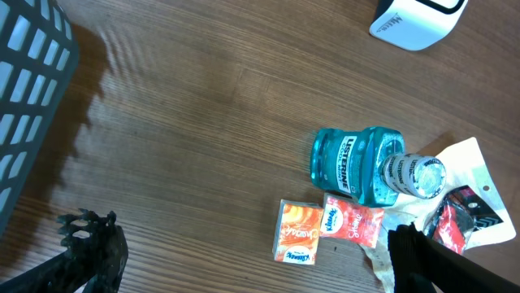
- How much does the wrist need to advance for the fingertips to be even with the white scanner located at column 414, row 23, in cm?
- 28.2 cm
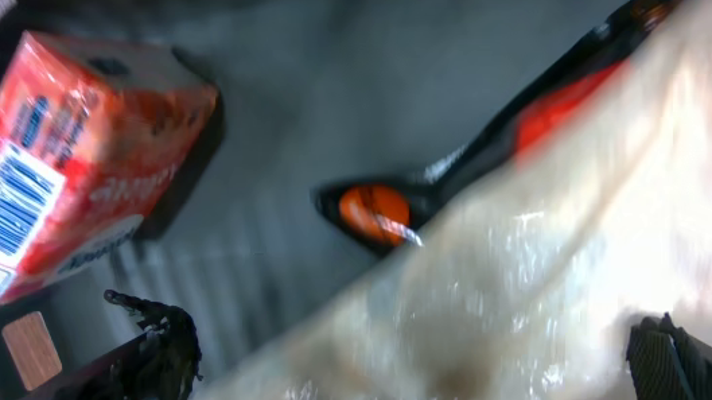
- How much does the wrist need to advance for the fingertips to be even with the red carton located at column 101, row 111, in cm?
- 2.8 cm
